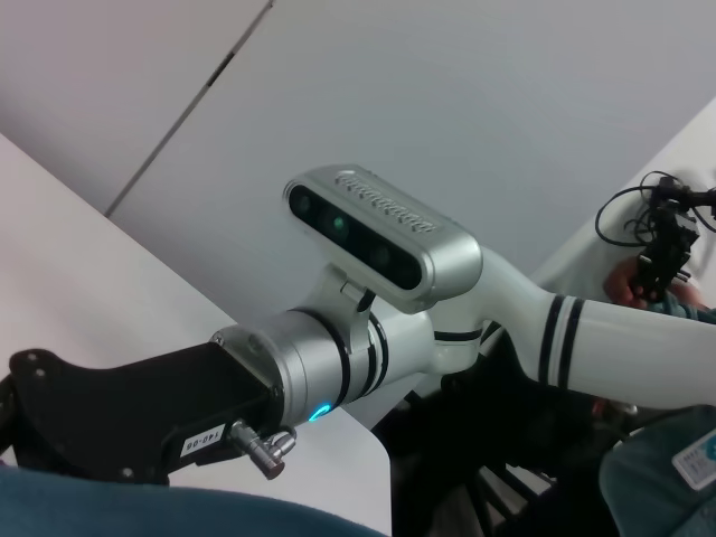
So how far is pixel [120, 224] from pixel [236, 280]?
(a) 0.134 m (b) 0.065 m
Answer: (a)
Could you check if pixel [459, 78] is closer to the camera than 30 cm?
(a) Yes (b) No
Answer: (b)
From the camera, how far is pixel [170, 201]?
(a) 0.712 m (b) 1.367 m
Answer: (a)
